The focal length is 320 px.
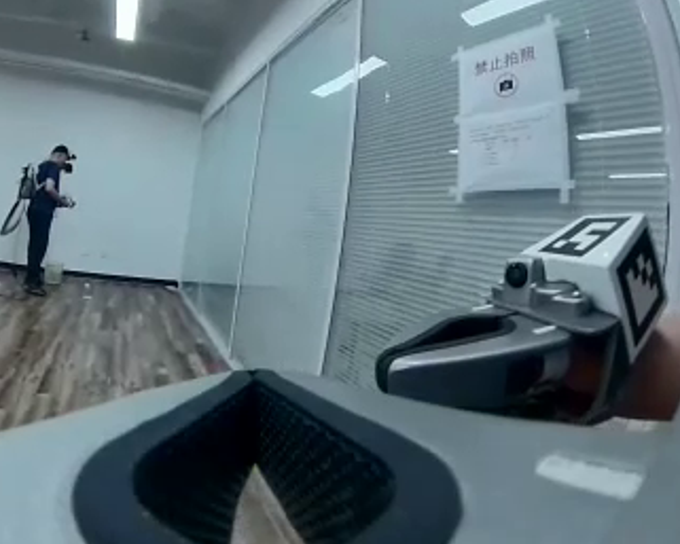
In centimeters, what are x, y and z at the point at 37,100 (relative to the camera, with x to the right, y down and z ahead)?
(-370.8, -211.7, 248.2)

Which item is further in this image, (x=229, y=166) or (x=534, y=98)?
(x=229, y=166)

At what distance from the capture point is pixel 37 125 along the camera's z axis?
100.89 inches

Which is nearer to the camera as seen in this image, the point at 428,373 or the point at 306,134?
the point at 428,373

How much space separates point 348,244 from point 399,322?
1.301 feet

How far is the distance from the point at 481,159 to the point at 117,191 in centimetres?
415.4

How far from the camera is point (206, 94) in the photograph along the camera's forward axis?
135.68 inches

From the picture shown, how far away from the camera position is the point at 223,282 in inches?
101.32

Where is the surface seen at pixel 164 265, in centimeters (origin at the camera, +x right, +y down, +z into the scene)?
(-236.4, -3.4, 394.1)

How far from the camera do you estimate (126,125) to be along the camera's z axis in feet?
10.774

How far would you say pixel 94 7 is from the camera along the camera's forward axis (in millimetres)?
2359

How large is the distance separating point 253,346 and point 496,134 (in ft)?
5.810

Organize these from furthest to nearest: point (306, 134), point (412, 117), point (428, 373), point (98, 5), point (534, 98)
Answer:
point (98, 5) > point (306, 134) > point (412, 117) > point (534, 98) > point (428, 373)

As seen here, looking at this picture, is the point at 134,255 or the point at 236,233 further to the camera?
the point at 134,255

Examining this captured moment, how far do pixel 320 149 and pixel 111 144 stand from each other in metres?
3.429

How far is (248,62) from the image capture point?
2.416m

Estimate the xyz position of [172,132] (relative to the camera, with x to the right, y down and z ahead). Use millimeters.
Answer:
(-2213, -1901, 3672)

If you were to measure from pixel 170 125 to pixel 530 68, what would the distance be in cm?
427.3

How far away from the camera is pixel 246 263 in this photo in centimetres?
220.8

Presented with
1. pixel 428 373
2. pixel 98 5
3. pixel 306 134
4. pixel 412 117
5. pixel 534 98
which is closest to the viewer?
pixel 428 373

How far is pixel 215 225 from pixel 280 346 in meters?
1.650

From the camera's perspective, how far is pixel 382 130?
3.981ft

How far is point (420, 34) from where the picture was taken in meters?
1.031
